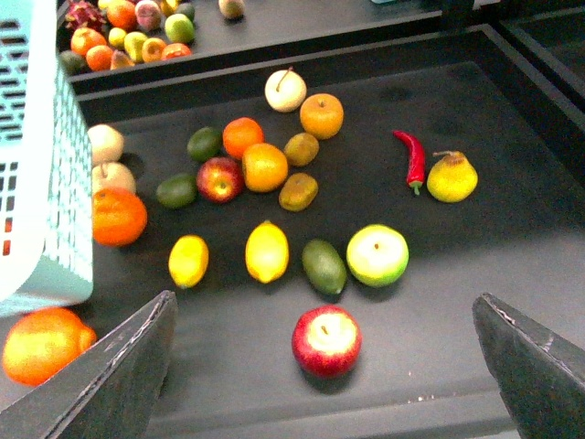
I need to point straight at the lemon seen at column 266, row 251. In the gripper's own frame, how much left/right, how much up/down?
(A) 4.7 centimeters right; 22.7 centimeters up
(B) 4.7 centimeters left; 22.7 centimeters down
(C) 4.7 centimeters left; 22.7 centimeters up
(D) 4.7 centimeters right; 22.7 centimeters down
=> (B) 4.7 centimeters left; 22.7 centimeters down
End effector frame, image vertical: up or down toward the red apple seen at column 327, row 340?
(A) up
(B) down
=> (B) down
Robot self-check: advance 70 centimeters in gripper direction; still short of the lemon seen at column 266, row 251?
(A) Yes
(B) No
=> (B) No
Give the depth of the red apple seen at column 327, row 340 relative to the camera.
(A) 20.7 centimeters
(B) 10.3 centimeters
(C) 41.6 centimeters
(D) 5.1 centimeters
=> (C) 41.6 centimeters
